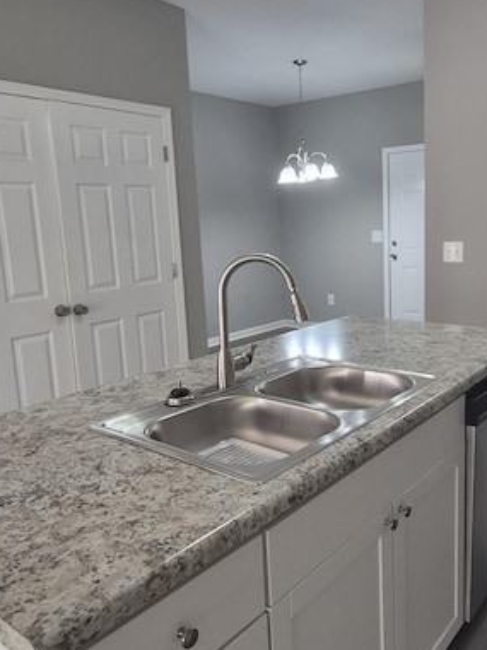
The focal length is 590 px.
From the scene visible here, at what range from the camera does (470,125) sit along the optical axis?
3354mm

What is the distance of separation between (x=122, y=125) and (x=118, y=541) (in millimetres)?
3098

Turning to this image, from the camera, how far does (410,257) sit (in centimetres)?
632

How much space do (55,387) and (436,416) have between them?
7.86 ft

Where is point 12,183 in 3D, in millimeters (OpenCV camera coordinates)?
(-1119, -710, 3183)

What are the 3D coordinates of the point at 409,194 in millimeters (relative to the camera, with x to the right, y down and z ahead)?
(1848, -1427, 6202)

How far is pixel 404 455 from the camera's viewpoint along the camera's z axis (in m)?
1.40

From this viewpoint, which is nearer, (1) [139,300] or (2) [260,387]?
(2) [260,387]

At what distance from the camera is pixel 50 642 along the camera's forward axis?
71cm

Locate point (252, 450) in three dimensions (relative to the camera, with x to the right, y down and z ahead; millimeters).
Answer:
(38, 338, 1601)

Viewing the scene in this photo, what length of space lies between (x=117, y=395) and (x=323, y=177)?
4.48 meters

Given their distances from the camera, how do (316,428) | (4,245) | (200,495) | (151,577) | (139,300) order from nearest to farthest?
(151,577), (200,495), (316,428), (4,245), (139,300)

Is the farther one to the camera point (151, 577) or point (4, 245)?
point (4, 245)

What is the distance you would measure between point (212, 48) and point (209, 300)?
290 cm

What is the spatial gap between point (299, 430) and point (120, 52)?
2.91 m

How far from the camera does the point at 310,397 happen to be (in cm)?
186

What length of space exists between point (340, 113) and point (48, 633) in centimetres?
667

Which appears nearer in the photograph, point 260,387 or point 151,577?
point 151,577

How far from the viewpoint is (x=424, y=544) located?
1.55 metres

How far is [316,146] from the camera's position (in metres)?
6.90

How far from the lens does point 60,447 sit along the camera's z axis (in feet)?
4.39

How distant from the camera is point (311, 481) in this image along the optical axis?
3.49 ft

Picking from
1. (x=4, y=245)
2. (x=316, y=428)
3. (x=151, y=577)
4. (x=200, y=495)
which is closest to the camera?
(x=151, y=577)
